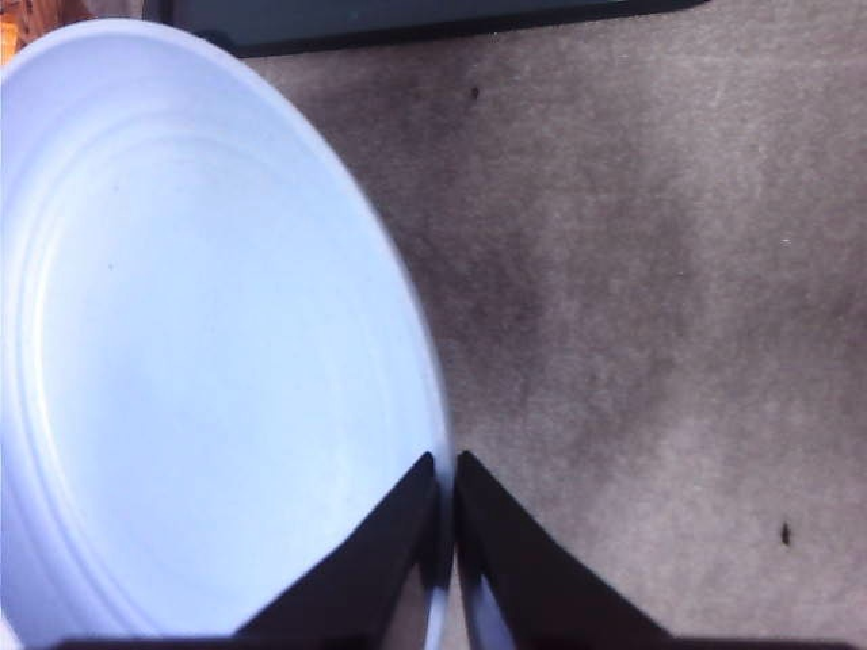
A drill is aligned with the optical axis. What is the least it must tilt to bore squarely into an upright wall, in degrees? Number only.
61
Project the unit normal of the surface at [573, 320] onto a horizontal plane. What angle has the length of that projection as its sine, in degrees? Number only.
0
